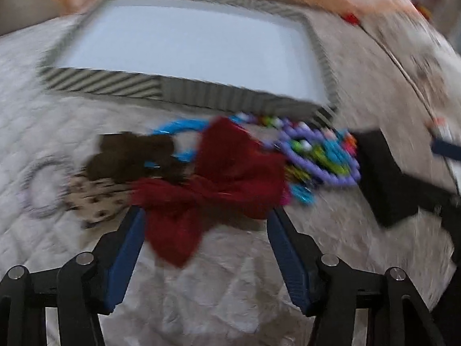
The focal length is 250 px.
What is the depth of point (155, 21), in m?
0.328
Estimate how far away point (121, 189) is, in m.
0.167
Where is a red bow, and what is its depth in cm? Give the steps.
Pixel: (241, 177)
Endpoints: (148, 240), (263, 151)
Apparent span = √((263 - 148)² + (240 - 151)²) = 145 px
Real span ≈ 9.5 cm
Distance from the camera = focal length × real span / apparent span = 250 × 9.5 / 145 = 16.4 cm
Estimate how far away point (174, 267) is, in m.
0.159
